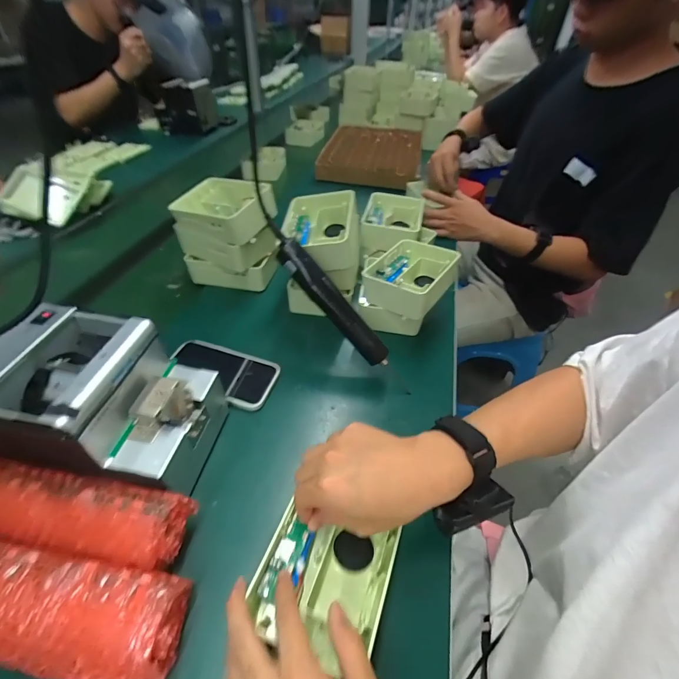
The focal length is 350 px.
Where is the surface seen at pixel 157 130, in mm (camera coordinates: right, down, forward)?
(-681, -782, 1313)

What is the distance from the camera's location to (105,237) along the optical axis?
0.874m

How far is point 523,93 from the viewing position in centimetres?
83.0

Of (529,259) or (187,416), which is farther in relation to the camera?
(529,259)

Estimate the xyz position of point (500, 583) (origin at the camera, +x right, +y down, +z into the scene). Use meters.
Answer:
(0.162, 0.246, 0.352)

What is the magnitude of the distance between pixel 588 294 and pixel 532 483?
0.665m

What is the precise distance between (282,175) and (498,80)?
4.225ft

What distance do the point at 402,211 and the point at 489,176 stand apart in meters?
1.410

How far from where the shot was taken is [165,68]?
74.30 inches

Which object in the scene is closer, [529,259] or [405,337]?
[405,337]

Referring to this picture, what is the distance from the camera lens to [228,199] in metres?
0.614

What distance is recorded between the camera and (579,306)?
89.8 centimetres

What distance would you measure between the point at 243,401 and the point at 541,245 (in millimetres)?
670

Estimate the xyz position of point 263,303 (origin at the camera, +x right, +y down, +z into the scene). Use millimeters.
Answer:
(-134, -63, 622)

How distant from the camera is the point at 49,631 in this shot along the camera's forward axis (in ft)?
0.833

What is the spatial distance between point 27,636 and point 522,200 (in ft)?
3.840

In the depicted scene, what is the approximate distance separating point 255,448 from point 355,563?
0.559 feet

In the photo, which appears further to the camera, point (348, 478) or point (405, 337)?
point (405, 337)

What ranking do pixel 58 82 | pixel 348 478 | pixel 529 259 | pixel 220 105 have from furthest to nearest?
pixel 220 105, pixel 58 82, pixel 529 259, pixel 348 478

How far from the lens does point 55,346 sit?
0.346 m

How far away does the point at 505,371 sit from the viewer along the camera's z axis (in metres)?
1.423

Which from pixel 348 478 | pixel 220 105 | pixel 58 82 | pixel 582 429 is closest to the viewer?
pixel 348 478

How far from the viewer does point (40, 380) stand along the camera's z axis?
328 millimetres
